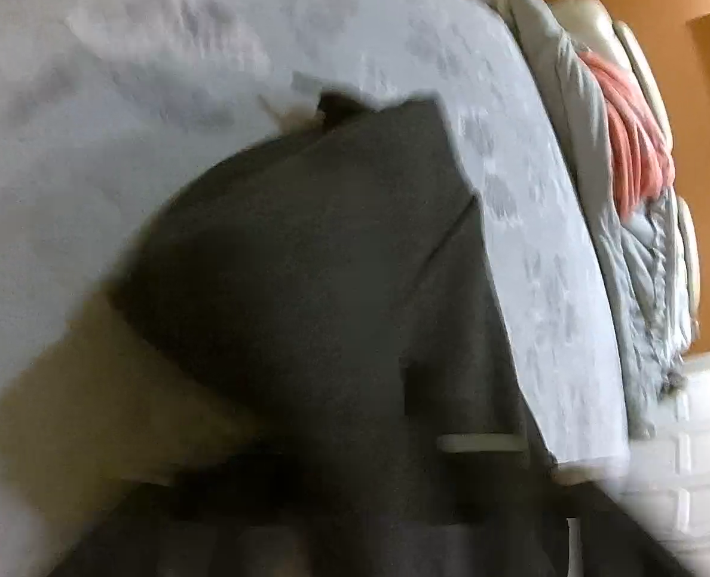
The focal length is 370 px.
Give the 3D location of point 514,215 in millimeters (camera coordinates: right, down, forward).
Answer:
(157, -72, 337)

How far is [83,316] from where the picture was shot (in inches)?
3.17

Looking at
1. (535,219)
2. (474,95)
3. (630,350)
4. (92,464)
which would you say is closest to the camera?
(92,464)

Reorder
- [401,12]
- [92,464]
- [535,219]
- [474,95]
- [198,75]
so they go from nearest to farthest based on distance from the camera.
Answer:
[92,464]
[198,75]
[401,12]
[474,95]
[535,219]

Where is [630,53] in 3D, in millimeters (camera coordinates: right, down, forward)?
(1148, -990, 991)

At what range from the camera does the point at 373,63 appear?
20.3cm

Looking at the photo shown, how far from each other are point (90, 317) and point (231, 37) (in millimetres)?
126

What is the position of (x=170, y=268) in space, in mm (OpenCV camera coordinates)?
(-51, -5, 94)

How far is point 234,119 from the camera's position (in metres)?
0.126

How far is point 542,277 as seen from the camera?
1.200 feet

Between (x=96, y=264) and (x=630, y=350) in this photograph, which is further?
(x=630, y=350)

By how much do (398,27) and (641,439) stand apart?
5.162 ft

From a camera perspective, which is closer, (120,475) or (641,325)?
(120,475)

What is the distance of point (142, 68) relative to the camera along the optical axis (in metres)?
0.098

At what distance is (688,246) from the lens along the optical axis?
122.1 centimetres

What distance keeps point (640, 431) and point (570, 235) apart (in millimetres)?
1067

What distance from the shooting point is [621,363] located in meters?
0.973

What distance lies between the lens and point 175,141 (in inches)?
4.23

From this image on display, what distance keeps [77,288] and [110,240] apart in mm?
17

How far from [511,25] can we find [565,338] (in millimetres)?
869

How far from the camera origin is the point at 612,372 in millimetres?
763

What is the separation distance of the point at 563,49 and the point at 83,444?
1.101m

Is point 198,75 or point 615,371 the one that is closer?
point 198,75
